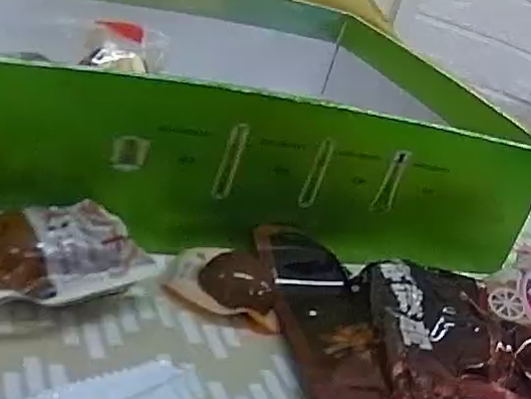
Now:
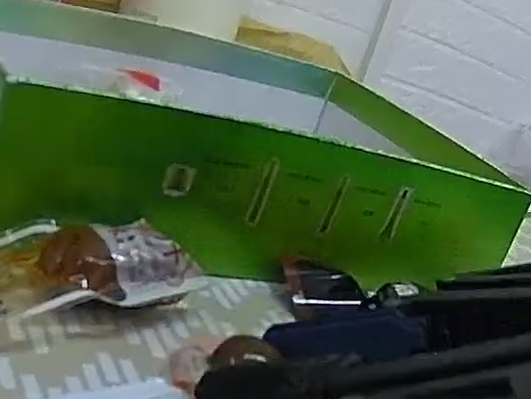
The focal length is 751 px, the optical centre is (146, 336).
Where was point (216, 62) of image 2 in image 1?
[218, 8]
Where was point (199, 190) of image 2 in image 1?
[156, 163]
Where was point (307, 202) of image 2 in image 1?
[285, 170]
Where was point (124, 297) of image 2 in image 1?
[54, 294]
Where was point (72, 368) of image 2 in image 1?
out of view
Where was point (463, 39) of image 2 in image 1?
out of view
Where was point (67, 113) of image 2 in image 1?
out of view
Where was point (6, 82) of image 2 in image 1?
out of view
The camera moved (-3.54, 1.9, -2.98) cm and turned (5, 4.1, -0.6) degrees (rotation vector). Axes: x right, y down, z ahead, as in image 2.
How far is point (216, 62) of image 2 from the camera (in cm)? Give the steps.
Match in image 1: (218, 8)
Lens distortion: too large to triangulate
Depth by eye ~ 47.7 cm
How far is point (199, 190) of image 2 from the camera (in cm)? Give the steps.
Match in image 1: (156, 163)
Lens distortion: small
Corrected for the turn = (156, 163) rotated by (-5, -4.1, 0.6) degrees = (104, 230)
Shift in x = 104 - 199 = -95 px
Pixels from centre = 104 - 146 = -42 px
Depth = (focal length * move right - pixels from centre * move ahead) / shift = (751 * (-3.54) - (-42) * (-2.98)) / (-95) = (-2658.54 - 125.16) / (-95) = -2783.7 / (-95) = 29.3 cm
